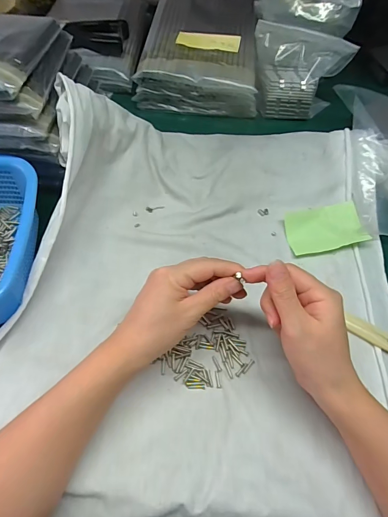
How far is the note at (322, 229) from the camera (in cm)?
42.4
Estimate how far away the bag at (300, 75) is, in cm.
51.4
